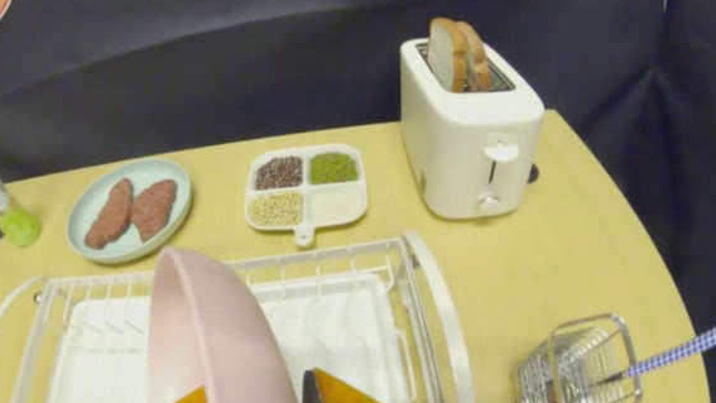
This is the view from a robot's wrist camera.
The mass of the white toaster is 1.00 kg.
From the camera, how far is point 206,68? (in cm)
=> approximately 61.8 cm
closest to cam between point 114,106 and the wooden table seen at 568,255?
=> the wooden table seen at 568,255
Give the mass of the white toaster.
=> The white toaster has a mass of 1.00 kg.
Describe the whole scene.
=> A pale yellow table stands against dark fabric, holding a white toaster with bread in it, a divided dish of grains or beans, and a light-coloured plate with reddish-brown pieces that look like meat. In front is a white dish rack, with a pink object held above it by what appears to be a gripper with orange fingertips. A wire basket with a blue-and-white patterned handle sticking out sits on the right.
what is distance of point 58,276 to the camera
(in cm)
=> approximately 44.9 cm
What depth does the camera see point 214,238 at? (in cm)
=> approximately 50.2 cm
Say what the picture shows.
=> The picture shows a tabletop with kitchen items and food, seen from above a white dish rack with a pink object held close to the camera.
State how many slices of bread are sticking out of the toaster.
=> There are two slices of bread in the toaster.
